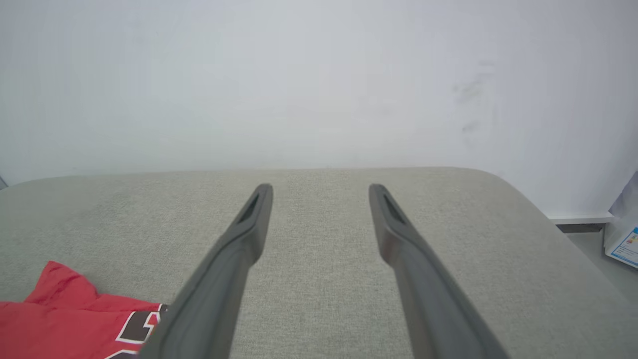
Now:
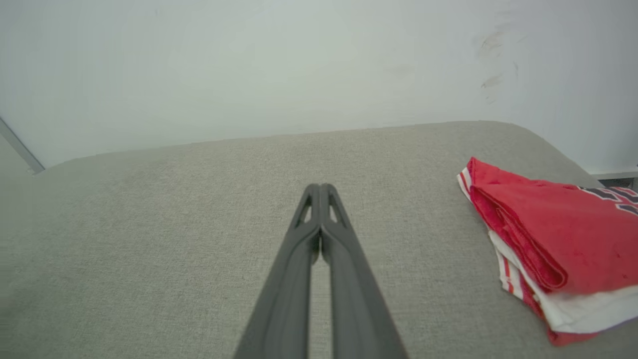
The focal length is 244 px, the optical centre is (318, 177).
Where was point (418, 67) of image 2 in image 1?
[400, 109]
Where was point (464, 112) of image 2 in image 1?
[443, 155]
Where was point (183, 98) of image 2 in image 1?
[159, 122]
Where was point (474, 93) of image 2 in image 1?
[453, 137]
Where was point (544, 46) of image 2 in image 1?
[521, 97]
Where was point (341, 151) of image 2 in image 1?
[316, 197]
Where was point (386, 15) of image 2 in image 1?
[370, 58]
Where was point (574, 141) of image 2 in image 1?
[550, 187]
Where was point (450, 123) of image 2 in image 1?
[429, 170]
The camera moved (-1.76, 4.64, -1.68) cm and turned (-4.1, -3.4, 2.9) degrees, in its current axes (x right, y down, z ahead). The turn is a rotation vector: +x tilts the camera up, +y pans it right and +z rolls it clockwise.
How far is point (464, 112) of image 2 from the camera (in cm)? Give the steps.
Match in image 1: (443, 155)
Lens distortion: small
Without the rotation = (443, 155) rotated by (4.1, 3.4, -2.9) degrees = (461, 129)
Parallax in y = 129 - 112 = 17 px
Pixels from centre = 129 - 177 = -48 px
Depth = (focal length · move down - pixels from centre · move ahead) / parallax = (244 · 4.64 - (-48) · (-1.68)) / 17 = (1132.16 - 80.64) / 17 = 1051.52 / 17 = 61.9 cm
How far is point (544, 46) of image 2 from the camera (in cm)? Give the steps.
Match in image 1: (521, 97)
Lens distortion: too large to triangulate
Depth by eye ≈ 50.6 cm
